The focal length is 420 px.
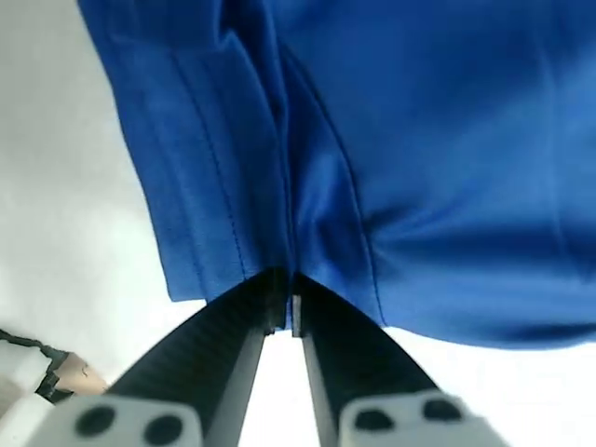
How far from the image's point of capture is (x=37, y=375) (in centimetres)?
18.3

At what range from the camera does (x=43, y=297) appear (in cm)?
16.7

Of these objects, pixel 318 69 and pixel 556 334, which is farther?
pixel 556 334

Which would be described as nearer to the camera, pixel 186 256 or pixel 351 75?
pixel 351 75

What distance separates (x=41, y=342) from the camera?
7.20 inches

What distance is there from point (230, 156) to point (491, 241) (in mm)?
76

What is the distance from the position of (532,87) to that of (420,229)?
0.144 feet

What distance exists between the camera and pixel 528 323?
12.7 centimetres

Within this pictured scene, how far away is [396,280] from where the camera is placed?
126 millimetres

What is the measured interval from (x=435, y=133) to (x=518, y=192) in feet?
0.09

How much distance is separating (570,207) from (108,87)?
0.12 m

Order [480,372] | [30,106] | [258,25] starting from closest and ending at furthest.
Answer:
1. [258,25]
2. [30,106]
3. [480,372]

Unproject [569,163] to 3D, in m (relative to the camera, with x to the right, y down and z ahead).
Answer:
(0.063, -0.015, 0.101)

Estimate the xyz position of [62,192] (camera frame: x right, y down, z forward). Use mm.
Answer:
(-80, -10, 138)

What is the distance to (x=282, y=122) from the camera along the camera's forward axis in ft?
0.35

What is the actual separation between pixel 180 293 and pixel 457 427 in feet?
0.35

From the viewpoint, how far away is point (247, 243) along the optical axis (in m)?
0.13

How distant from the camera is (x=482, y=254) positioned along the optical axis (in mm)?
117

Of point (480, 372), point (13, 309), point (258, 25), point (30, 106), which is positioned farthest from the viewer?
point (13, 309)

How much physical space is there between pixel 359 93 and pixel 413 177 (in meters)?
0.03

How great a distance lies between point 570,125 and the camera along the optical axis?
0.317 feet

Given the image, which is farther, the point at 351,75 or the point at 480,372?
the point at 480,372

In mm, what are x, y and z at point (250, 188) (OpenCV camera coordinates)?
(-16, -10, 121)
